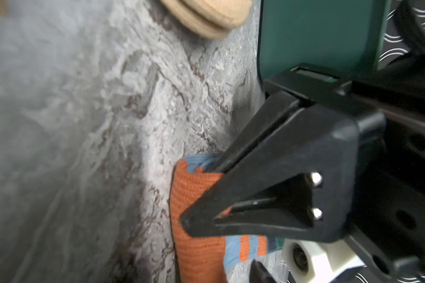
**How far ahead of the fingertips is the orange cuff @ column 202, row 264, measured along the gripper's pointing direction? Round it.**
Depth-wise, along the approach, the orange cuff @ column 202, row 264 lies in front of the fingers by 0.01 m.

